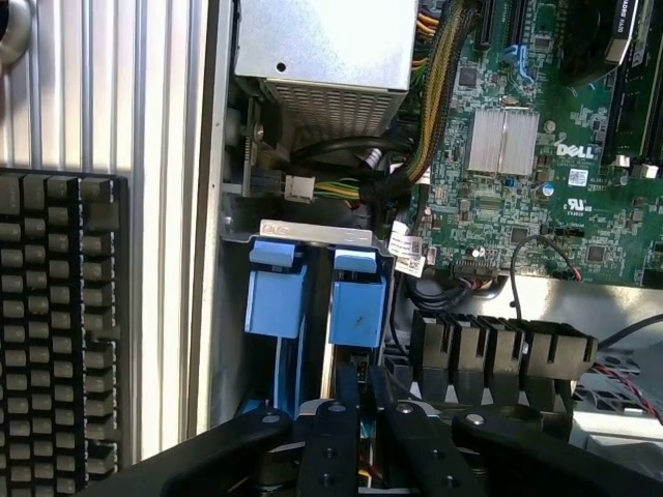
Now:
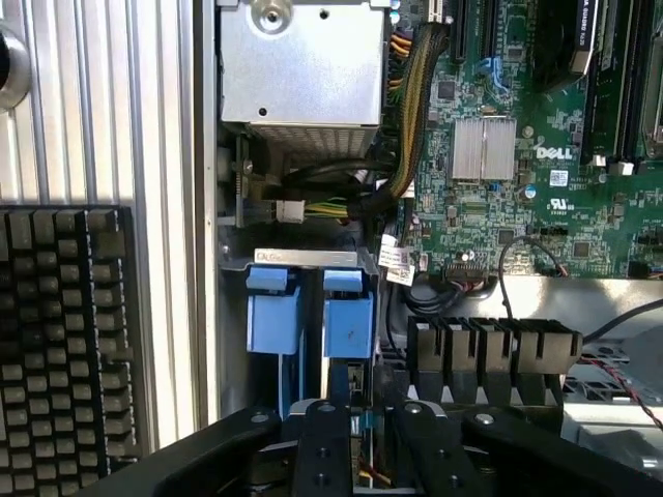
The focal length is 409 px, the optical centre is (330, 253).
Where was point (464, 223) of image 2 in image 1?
[477, 217]
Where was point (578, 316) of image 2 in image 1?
[587, 323]
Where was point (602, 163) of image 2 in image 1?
[626, 163]
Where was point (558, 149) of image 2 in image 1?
[580, 147]
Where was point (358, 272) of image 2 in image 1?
[372, 253]
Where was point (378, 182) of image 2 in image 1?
[393, 166]
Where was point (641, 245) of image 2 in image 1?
[658, 253]
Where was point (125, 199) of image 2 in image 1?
[123, 169]
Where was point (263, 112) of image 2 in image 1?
[281, 67]
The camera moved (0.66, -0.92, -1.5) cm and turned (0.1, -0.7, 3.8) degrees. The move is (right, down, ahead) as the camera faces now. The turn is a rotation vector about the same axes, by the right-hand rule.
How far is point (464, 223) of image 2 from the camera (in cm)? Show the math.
In image 1: (477, 217)
Lens distortion: small
With the camera's turn undone = (477, 217) rotated by (-0.1, 0.7, -3.8) degrees = (480, 208)
Shift in x = 480 - 464 = 16 px
Pixels from centre = 480 - 330 = 150 px
Depth = (focal length × move right - pixels from centre × move ahead) / shift = (409 × 0.66 - 150 × (-1.5)) / 16 = (269.94 - (-225)) / 16 = 494.94 / 16 = 30.9 cm
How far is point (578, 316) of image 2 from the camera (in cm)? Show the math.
In image 1: (587, 323)
Lens distortion: small
With the camera's turn undone = (587, 323) rotated by (-0.1, 0.7, -3.8) degrees = (598, 307)
Shift in x = 598 - 578 = 20 px
Pixels from centre = 598 - 330 = 268 px
Depth = (focal length × move right - pixels from centre × move ahead) / shift = (409 × 0.66 - 268 × (-1.5)) / 20 = (269.94 - (-402)) / 20 = 671.94 / 20 = 33.6 cm
